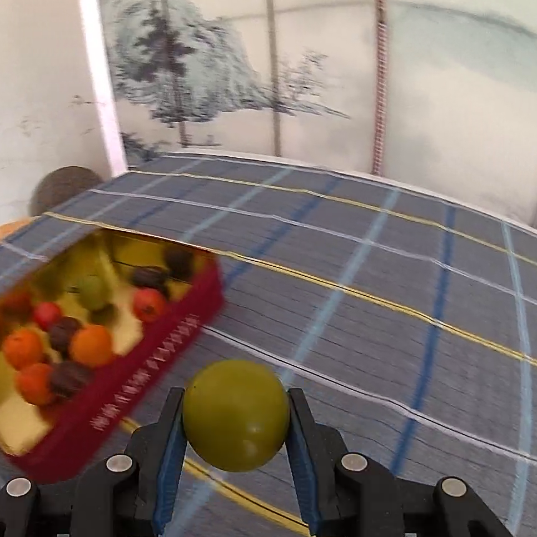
Suppose the yellow-green fruit at (235, 408) is moved to where the red fruit at (47, 312) now sits. Which way does it go in the image, left or right? left
A shout from the camera bounces off each object. Which of the yellow-green fruit at (235, 408) or the red fruit at (47, 312) sends its echo back quicker? the yellow-green fruit
If a line-scan sensor read this frame column by column starting from the right edge, which would it capture first, the yellow-green fruit at (235, 408) or the red fruit at (47, 312)? the yellow-green fruit
If the rule is 'grab the yellow-green fruit at (235, 408) unless it is closer to the camera than the red fruit at (47, 312)', should the yellow-green fruit at (235, 408) be grabbed? no
